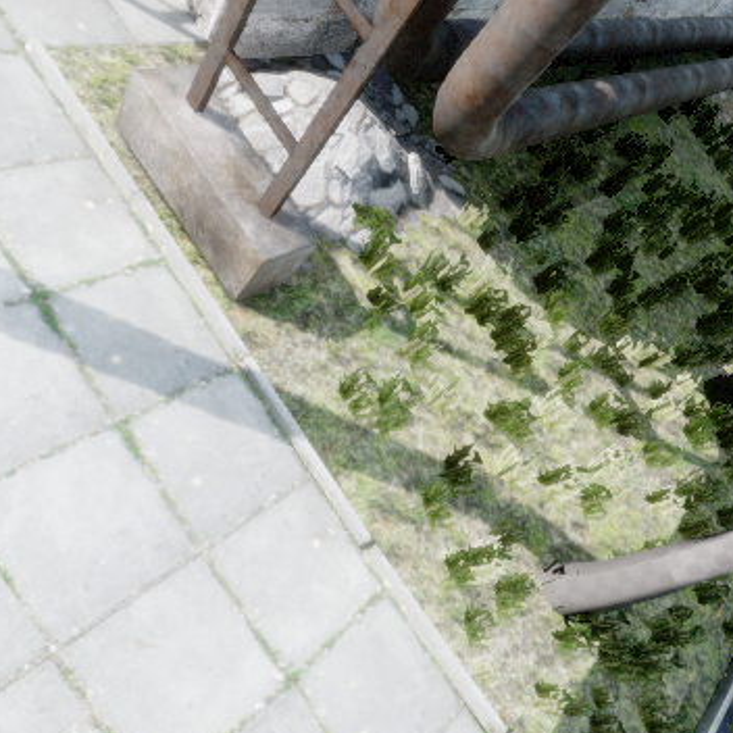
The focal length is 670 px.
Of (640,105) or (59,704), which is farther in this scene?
(640,105)

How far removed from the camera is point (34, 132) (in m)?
5.09

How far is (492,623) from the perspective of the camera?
4792 mm

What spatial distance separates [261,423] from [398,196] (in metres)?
3.15

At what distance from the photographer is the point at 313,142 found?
178 inches

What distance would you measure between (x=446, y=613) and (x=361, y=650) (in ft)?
2.72

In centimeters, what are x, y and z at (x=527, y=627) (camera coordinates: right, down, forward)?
(135, 217, 543)

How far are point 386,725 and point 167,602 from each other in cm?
170

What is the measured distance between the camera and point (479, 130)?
5782 millimetres

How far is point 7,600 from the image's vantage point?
11.9 feet

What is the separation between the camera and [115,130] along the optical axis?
5.50 meters

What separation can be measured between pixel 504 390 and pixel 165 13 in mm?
4857

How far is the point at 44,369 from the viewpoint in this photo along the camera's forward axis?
4325mm

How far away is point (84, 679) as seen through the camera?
144 inches

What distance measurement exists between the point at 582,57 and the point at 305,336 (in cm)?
613

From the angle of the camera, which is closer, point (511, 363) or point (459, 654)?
point (459, 654)

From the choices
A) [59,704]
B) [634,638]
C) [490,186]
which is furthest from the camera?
[490,186]

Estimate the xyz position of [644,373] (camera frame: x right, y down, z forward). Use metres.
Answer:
(3.50, 0.10, 8.20)

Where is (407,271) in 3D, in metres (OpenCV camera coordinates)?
(0.42, -0.94, 6.64)

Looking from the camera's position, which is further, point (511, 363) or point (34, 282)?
point (511, 363)

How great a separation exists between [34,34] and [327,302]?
3150 millimetres

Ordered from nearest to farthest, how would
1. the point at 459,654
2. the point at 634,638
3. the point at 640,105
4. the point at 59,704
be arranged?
the point at 59,704
the point at 459,654
the point at 634,638
the point at 640,105

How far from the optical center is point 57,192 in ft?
16.3
